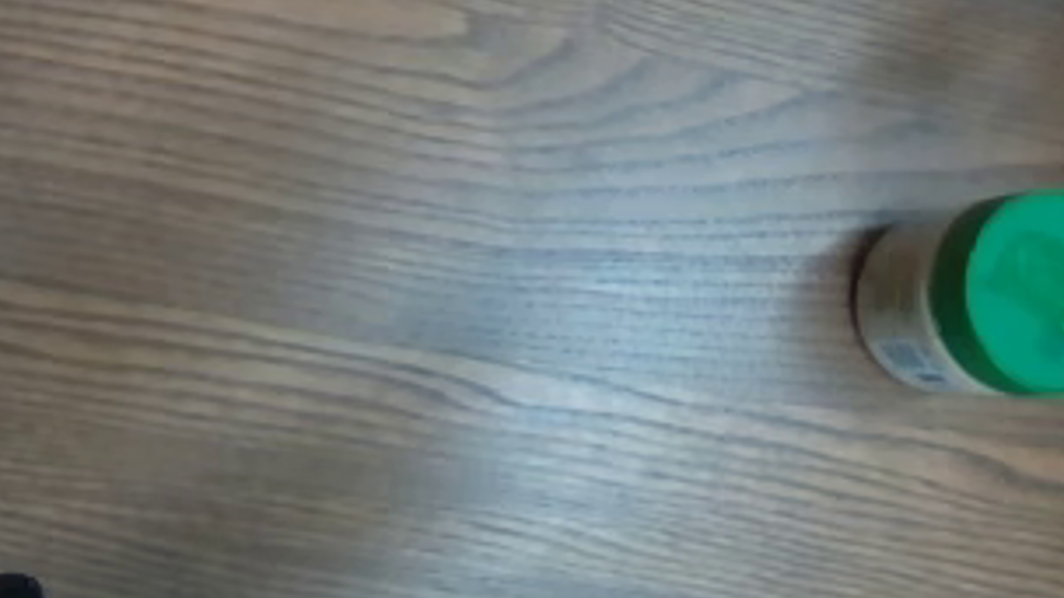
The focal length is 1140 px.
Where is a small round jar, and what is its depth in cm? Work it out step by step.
Pixel: (1006, 295)
Endpoints: (1001, 197), (1001, 393)
Apparent span = 393 - 197 = 196 px
Physical span: about 6.1 cm
Distance from the camera = focal length * physical span / apparent span = 1140 * 6.1 / 196 = 35.5 cm
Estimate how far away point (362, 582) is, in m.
0.384
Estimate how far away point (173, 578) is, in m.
0.372
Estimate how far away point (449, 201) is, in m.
0.403
